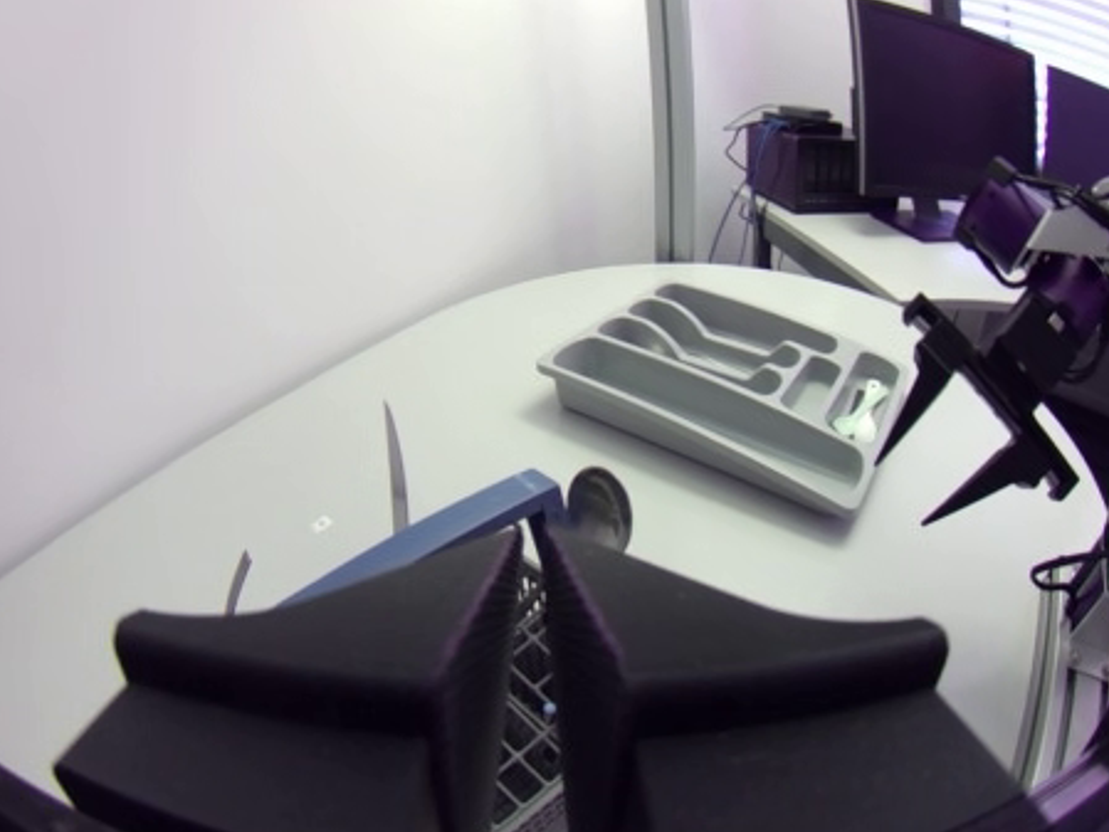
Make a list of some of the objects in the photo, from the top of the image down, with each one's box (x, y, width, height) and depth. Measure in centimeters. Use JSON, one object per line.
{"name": "black desktop computer", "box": [746, 116, 151, 99], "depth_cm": 114.1}
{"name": "gray cutlery tray", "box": [538, 284, 376, 232], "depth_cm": 53.0}
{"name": "white plastic utensil", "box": [832, 380, 57, 62], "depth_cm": 53.1}

